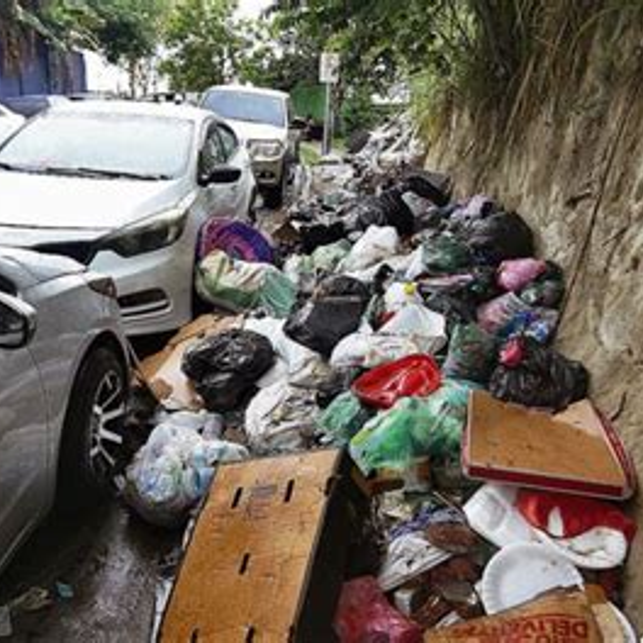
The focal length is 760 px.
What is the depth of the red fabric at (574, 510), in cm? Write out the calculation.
Edge pixels: (514, 506), (634, 522)
Actual size: about 38.5 cm
Size in pixels = sqrt((634 - 514)^2 + (522 - 506)^2) = 121 px
Distance = focal length * actual size / size in pixels = 760 * 38.5 / 121 = 241.8 cm
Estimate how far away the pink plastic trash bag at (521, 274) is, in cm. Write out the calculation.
Edge pixels: (497, 273), (546, 267)
Actual size: about 26.1 cm
Size in pixels = sqrt((546 - 497)^2 + (273 - 267)^2) = 49 px
Distance = focal length * actual size / size in pixels = 760 * 26.1 / 49 = 404.8 cm
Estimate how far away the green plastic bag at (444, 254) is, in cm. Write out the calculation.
Edge pixels: (421, 257), (472, 257)
Actual size: about 30.4 cm
Size in pixels = 472 - 421 = 51 px
Distance = focal length * actual size / size in pixels = 760 * 30.4 / 51 = 453.0 cm
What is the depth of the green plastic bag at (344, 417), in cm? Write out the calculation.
Edge pixels: (359, 399), (320, 440)
Actual size: about 24.7 cm
Size in pixels = sqrt((359 - 320)^2 + (440 - 399)^2) = 57 px
Distance = focal length * actual size / size in pixels = 760 * 24.7 / 57 = 329.3 cm
